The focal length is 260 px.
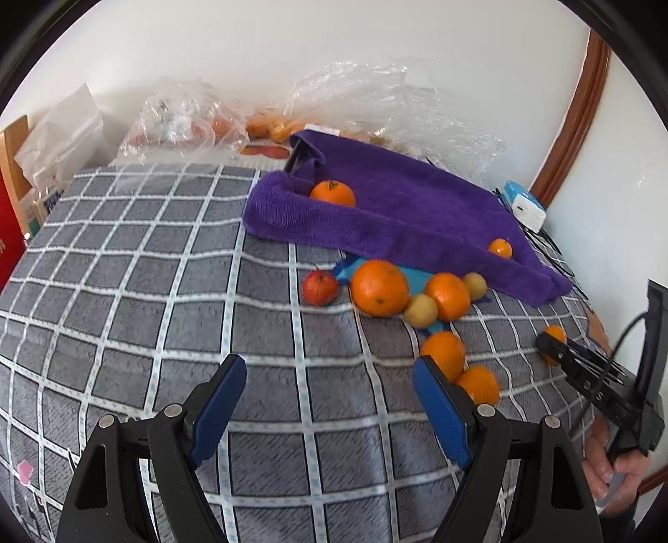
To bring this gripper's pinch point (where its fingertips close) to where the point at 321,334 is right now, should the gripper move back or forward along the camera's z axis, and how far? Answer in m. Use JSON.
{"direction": "forward", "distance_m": 0.025}

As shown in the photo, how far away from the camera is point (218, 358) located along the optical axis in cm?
12.8

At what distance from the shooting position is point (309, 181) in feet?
0.831

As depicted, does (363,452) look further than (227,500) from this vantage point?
Yes

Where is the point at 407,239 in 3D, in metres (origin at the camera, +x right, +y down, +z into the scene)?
(0.064, -0.042, 0.202)

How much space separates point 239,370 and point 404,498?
0.108 m

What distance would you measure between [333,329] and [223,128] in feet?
0.920

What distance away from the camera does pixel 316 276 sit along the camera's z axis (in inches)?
6.47

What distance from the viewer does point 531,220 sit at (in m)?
0.418

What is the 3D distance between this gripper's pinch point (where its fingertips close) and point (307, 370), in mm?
17

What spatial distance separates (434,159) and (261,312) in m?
0.390

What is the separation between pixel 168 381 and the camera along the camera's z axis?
0.112 metres

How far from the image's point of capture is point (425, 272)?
8.71 inches

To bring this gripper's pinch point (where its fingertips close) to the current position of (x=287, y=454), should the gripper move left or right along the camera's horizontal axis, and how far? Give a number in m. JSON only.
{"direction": "left", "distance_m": 0.020}

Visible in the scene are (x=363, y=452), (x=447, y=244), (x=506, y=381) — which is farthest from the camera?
(x=447, y=244)

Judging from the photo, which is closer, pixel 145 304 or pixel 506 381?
pixel 145 304

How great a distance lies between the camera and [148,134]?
0.703 ft

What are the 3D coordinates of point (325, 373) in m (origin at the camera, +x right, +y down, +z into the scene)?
(-0.002, 0.047, 0.139)

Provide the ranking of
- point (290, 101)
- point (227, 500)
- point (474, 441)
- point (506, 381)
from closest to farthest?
point (474, 441)
point (227, 500)
point (506, 381)
point (290, 101)

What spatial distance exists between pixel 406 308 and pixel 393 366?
0.043m

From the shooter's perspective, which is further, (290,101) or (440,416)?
(290,101)

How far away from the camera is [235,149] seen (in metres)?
0.236

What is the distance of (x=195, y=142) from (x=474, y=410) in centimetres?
34.9

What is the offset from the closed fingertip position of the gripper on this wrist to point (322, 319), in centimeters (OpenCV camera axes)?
(-0.4, -1.6, 3.3)

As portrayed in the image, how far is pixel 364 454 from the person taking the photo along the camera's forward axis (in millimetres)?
111

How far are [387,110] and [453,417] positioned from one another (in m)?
0.478

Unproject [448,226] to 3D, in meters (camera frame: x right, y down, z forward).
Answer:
(0.148, -0.079, 0.288)
